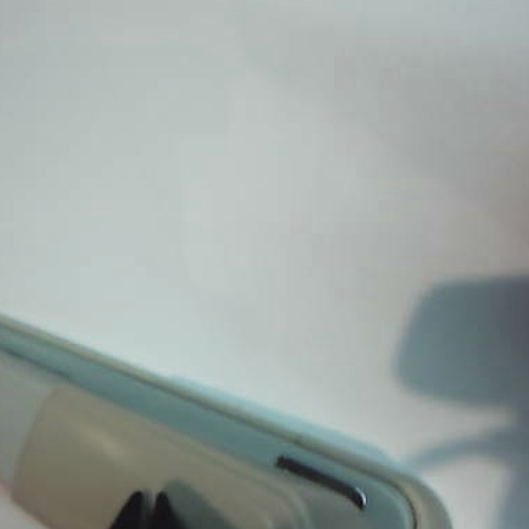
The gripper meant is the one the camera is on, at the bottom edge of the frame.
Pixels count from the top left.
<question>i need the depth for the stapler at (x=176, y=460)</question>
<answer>10.7 cm</answer>
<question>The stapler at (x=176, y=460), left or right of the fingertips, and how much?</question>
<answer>Right: 0.3 cm</answer>
